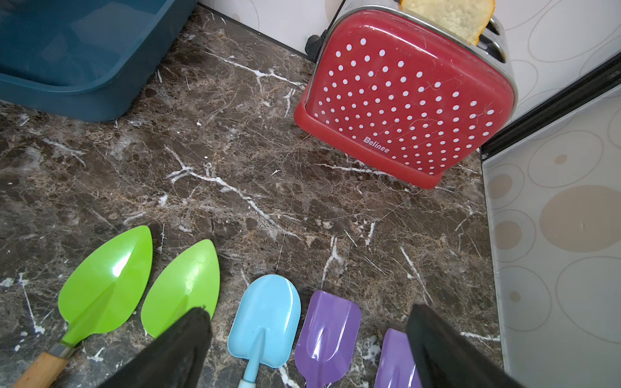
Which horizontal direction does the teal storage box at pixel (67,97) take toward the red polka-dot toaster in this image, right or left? right
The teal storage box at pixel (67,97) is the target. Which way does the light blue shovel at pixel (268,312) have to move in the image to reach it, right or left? left
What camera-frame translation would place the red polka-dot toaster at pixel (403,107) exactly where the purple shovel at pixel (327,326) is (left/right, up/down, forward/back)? left by 10.1 cm, then down by 25.3 cm, then back by 2.2 cm
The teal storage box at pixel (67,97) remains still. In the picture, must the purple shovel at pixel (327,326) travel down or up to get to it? up
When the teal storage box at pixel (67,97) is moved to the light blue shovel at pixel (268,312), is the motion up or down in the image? down
